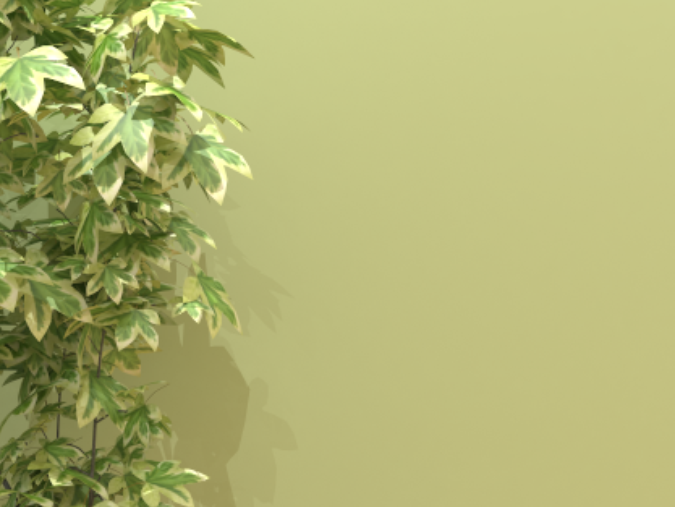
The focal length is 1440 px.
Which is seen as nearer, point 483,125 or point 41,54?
point 41,54

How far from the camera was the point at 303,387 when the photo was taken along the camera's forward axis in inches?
102

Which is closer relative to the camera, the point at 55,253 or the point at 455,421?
the point at 55,253

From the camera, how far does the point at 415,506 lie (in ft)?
8.72

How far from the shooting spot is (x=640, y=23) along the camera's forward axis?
2.67 meters

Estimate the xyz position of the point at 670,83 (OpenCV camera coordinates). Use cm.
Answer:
(61, -31, 269)

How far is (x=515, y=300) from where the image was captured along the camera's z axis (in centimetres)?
266

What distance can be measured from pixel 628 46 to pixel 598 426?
27.9 inches

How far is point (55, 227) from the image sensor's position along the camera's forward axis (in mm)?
2178

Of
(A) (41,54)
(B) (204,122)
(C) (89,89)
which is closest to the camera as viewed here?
(A) (41,54)

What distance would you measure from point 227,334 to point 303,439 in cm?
24

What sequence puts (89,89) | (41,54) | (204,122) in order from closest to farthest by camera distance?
(41,54)
(89,89)
(204,122)

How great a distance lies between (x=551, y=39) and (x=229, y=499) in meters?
1.02

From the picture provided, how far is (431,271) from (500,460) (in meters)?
0.39

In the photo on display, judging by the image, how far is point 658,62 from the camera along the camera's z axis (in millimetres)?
2678

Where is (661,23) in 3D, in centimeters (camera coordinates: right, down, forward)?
(59, -42, 267)

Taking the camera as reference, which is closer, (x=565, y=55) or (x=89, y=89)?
(x=89, y=89)

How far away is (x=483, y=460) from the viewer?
268 centimetres

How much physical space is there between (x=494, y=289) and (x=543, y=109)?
337mm

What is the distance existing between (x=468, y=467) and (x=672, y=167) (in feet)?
2.22

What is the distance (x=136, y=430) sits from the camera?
6.88 feet

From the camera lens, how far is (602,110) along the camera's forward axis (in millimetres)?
2667

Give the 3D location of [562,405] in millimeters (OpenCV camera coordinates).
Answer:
(425, 288, 2698)
